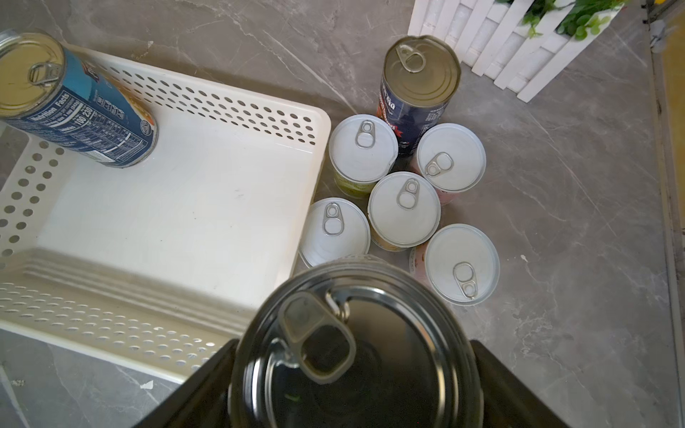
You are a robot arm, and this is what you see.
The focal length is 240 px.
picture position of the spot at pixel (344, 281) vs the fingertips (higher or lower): higher
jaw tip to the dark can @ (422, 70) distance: 0.234 m
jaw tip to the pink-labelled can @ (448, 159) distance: 0.226 m
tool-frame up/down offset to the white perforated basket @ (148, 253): down 0.083 m
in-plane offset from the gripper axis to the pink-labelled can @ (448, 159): right 0.105 m; up 0.022 m
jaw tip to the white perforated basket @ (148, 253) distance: 0.319 m
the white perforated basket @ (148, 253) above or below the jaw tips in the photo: above
